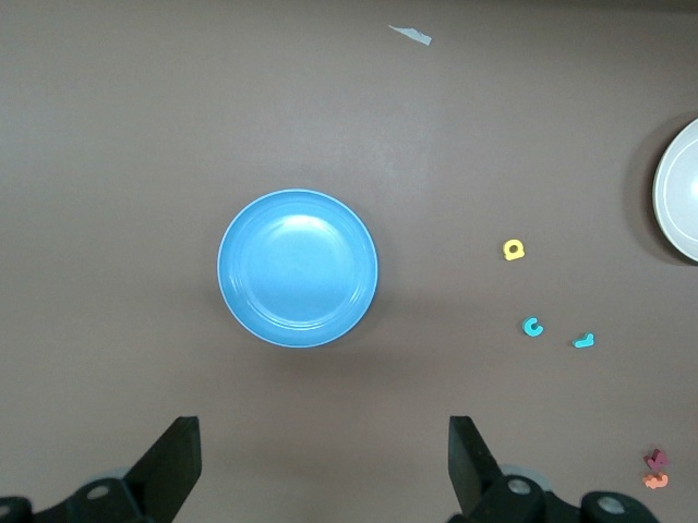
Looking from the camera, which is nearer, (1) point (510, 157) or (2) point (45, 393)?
(1) point (510, 157)

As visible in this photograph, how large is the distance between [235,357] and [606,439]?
0.52 m

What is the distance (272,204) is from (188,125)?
0.14 metres

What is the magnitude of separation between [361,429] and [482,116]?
0.44 m

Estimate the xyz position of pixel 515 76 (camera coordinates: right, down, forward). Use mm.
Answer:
(201, -234, 518)

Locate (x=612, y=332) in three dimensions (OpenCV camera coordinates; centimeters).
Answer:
(34.6, 8.9, 55.9)

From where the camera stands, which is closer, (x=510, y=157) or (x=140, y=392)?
(x=510, y=157)

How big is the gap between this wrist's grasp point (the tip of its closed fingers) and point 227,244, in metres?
0.40

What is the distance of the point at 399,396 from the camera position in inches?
22.33

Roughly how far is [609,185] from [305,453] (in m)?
0.53

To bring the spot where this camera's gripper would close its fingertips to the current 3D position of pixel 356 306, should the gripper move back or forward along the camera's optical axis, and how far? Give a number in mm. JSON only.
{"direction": "forward", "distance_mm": 372}

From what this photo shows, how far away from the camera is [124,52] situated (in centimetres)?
51.1

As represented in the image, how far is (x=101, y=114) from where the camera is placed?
20.48 inches

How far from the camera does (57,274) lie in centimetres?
54.5

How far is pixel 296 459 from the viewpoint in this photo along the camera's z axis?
1.895 ft

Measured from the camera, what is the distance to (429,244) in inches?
21.39

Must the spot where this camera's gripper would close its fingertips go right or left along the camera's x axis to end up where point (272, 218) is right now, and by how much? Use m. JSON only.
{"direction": "left", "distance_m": 0.090}

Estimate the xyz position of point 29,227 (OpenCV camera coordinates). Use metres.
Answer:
(-0.413, -0.050, 0.537)

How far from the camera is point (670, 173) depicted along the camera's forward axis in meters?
0.52

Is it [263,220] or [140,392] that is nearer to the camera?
[263,220]

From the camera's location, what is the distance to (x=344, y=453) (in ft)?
1.89

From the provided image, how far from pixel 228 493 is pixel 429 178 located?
50.7cm

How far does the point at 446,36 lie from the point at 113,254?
0.50m

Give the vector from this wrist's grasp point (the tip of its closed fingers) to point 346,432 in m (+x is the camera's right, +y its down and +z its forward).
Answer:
(0.002, 0.163, 0.409)

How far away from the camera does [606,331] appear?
55.8 centimetres
